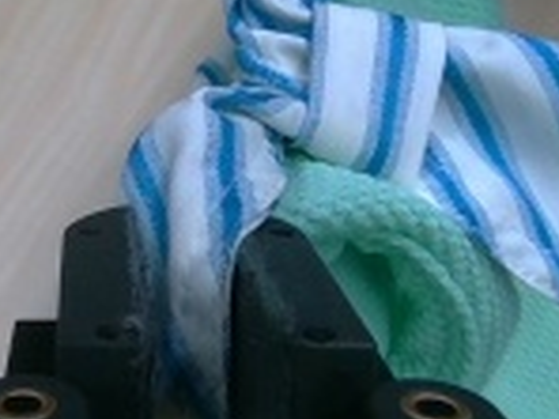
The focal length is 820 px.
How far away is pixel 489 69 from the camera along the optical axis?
105 mm

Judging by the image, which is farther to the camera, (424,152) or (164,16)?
(164,16)

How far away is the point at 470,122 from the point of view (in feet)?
0.35

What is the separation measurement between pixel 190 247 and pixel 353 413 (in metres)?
0.03

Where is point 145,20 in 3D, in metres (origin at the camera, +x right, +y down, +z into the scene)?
(-0.046, -0.065, 0.280)

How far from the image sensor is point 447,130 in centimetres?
10.7

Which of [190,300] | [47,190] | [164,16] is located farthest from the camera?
[164,16]

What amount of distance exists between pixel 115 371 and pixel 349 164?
1.63 inches

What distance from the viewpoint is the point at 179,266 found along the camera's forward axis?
0.09 meters

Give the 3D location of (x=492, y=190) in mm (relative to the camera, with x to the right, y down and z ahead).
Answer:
(26, -2, 110)

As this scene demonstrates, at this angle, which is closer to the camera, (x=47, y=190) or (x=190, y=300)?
(x=190, y=300)

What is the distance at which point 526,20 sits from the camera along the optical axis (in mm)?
283

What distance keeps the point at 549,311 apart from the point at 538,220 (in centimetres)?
10.7

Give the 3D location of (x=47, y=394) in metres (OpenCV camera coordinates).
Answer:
(-0.020, 0.016, 0.069)

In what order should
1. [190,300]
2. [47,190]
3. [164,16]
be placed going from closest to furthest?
[190,300] → [47,190] → [164,16]

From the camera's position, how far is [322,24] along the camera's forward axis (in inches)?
4.07

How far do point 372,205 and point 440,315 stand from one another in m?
0.02

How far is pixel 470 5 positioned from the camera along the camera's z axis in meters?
0.18

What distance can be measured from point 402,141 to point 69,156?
16.4 centimetres

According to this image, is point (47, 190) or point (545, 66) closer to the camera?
point (545, 66)

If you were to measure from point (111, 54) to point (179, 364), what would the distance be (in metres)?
0.20

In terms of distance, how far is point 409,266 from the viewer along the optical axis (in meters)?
0.11

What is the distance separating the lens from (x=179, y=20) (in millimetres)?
280
